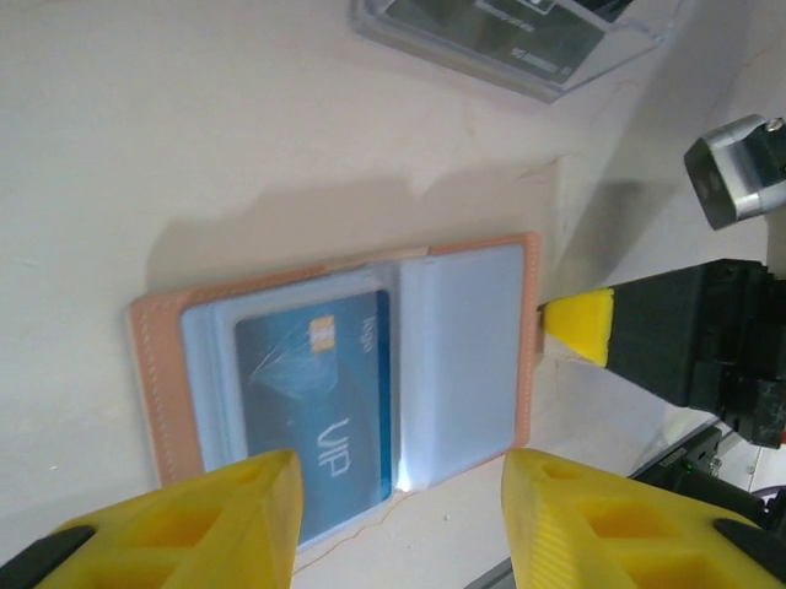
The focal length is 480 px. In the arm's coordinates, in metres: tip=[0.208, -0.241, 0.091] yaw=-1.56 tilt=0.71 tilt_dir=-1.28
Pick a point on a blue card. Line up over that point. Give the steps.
Blue card: pixel (317, 394)
Spot straight below the gripper: (261, 370)
Offset right in the picture: about 0.017 m
Offset up in the picture: about -0.012 m
Picture right, in the arm's axes = (cos(yaw), sin(yaw)) = (cos(-1.56), sin(-1.56)) = (0.011, -1.000)
Picture up, in the arm's axes = (-sin(yaw), cos(yaw)) = (1.000, 0.011)
Move = offset right * picture right + offset up * picture up = 0.017 * (0.011, -1.000) + (-0.012) * (1.000, 0.011) = (-0.012, -0.017) m
Goal = tip + move = (0.208, -0.241) + (-0.012, -0.017) = (0.196, -0.258) m
Distance to move = sqrt((-0.012)^2 + (-0.017)^2) = 0.021 m
Lined up before moving (within 0.02 m)? 0.021 >= 0.02, so no
